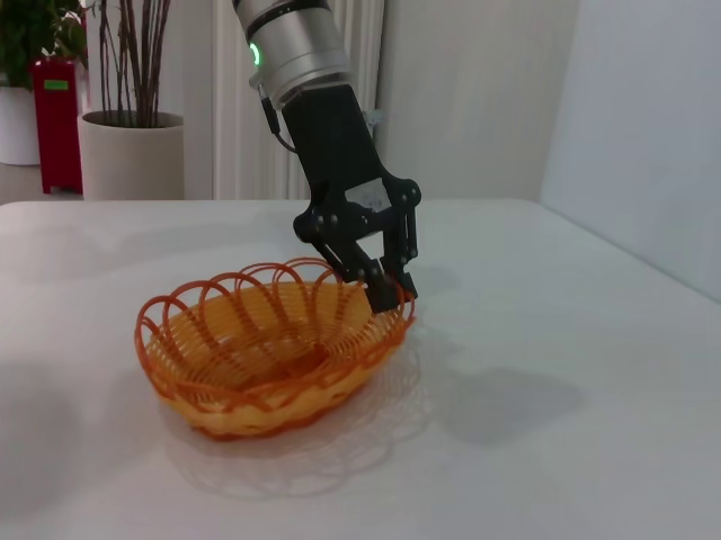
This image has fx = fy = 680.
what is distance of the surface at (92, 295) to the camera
The surface at (92, 295) sits about 50.5 cm away.
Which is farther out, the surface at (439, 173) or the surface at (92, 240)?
The surface at (439, 173), by depth.
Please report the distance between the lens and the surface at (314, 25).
Approximately 37.2 cm.
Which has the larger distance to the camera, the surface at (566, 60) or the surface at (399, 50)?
The farther one is the surface at (399, 50).
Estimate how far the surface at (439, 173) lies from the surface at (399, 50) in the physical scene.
About 34.9 cm.
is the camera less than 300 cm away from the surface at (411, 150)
Yep
